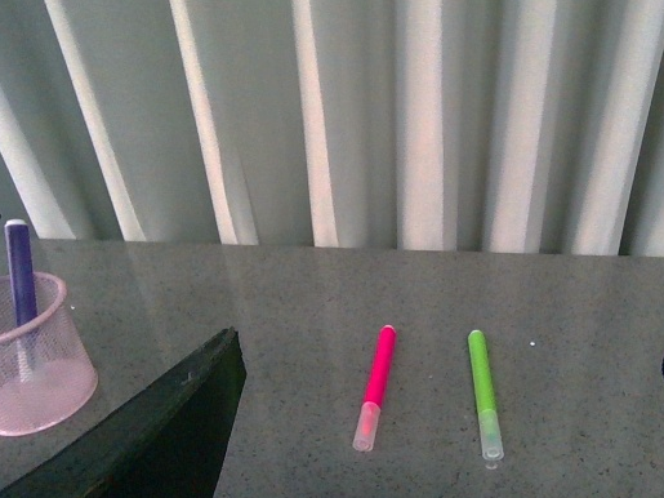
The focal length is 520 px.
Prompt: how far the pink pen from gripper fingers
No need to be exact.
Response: I'd put it at 14 inches.

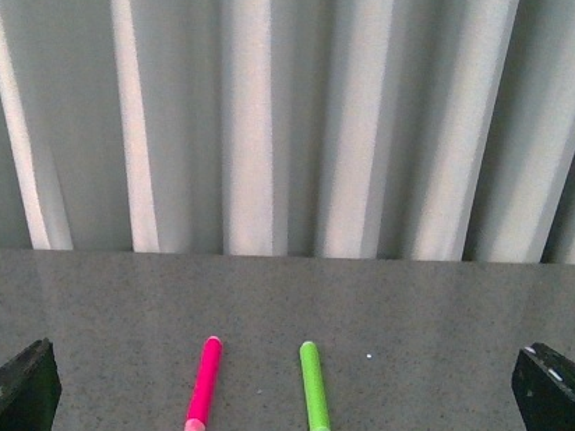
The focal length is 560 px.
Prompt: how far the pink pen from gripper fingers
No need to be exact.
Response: I'd put it at 14 inches.

